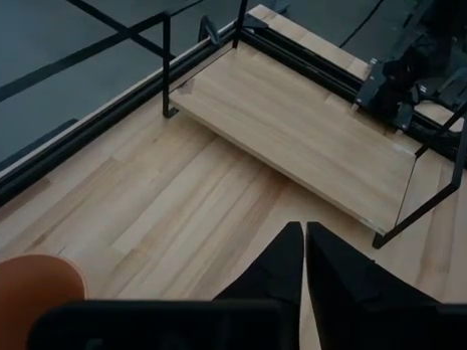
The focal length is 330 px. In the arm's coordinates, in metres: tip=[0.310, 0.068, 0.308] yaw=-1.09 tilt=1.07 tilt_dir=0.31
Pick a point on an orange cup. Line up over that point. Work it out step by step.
Orange cup: pixel (30, 283)
Where the gripper would land: below the picture
Error right in the picture ≈ -0.161 m
Error up in the picture ≈ 0.054 m
Picture right, in the arm's axes = (cos(yaw), sin(yaw)) = (cos(-1.09), sin(-1.09)) = (0.462, -0.887)
Picture up, in the arm's axes = (-sin(yaw), cos(yaw)) = (0.887, 0.462)
Move = error right × picture right + error up × picture up = -0.161 × (0.462, -0.887) + 0.054 × (0.887, 0.462) = (-0.026, 0.168) m
Goal = tip + move = (0.310, 0.068) + (-0.026, 0.168) = (0.284, 0.236) m
Distance to move = √((-0.026)² + 0.168²) = 0.170 m
Lined up before moving (within 0.02 m)? 0.170 ≥ 0.02, so no
